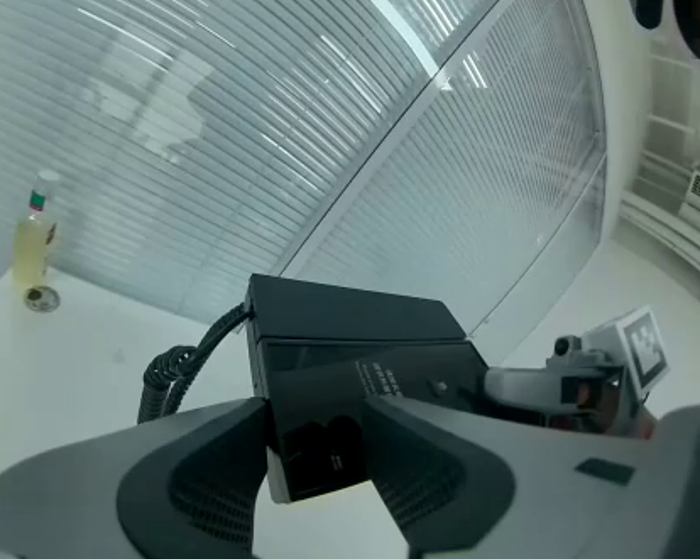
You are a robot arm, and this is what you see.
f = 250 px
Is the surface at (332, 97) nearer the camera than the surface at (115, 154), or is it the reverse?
the surface at (115, 154)
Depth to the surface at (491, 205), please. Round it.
about 81 centimeters
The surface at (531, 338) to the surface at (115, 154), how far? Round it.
about 269 centimeters
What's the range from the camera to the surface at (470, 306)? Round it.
about 113 centimeters
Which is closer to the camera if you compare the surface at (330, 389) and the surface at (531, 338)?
the surface at (330, 389)
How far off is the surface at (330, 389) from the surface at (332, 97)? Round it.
about 52 centimeters
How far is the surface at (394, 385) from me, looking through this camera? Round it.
about 12 centimeters
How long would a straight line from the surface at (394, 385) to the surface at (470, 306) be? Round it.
about 115 centimeters
